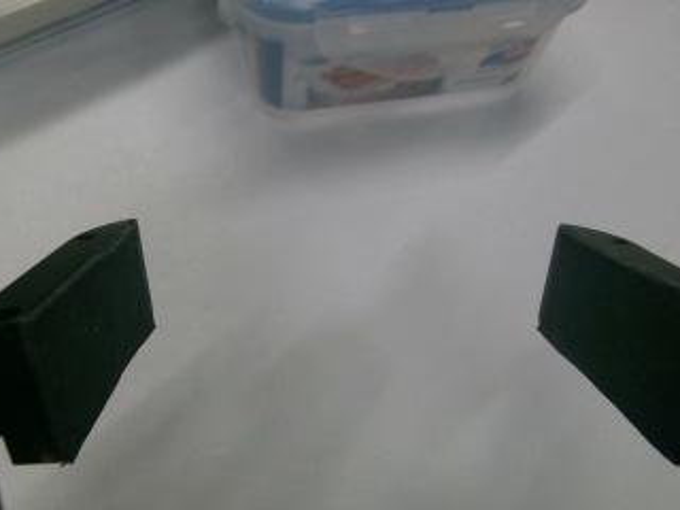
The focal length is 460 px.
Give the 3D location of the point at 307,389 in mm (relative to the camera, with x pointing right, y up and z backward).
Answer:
(-9, -37, -125)

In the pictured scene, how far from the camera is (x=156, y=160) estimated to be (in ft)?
0.522

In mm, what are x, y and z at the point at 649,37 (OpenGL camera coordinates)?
(146, 104, -226)

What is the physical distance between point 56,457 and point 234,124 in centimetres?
13.2

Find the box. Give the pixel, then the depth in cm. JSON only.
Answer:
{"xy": [396, 54], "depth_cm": 14.9}

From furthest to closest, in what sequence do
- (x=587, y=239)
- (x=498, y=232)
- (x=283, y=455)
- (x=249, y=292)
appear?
(x=498, y=232)
(x=249, y=292)
(x=283, y=455)
(x=587, y=239)

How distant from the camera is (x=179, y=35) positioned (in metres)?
0.194

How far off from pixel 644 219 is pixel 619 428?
0.078m

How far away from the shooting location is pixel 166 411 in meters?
0.118

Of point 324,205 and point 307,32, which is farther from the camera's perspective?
point 324,205

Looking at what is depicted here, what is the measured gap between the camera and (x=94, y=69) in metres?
0.179

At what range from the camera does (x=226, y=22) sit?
201 mm

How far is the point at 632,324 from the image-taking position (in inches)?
3.10

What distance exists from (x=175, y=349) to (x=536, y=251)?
11.8cm

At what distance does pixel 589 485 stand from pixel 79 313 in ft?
0.417

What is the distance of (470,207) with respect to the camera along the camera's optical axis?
0.163 meters

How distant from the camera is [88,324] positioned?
7.3cm

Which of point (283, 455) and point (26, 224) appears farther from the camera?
point (26, 224)
